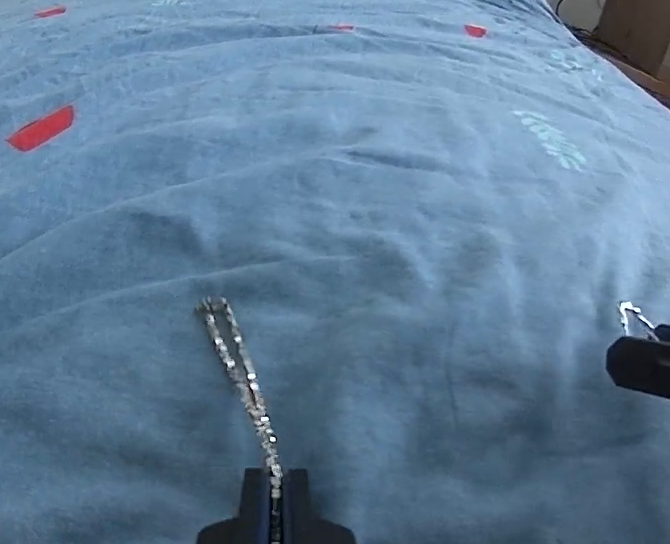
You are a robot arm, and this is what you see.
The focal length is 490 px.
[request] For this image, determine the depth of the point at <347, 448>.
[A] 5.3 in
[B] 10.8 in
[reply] [A]
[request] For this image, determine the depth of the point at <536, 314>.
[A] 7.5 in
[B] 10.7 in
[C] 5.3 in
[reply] [A]
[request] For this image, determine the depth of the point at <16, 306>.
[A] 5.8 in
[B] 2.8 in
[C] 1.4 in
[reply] [A]
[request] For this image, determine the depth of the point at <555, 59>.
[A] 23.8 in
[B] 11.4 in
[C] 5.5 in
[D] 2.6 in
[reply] [A]
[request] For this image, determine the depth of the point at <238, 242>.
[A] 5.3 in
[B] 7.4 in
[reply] [B]
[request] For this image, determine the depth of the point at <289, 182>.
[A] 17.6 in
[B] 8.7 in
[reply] [B]
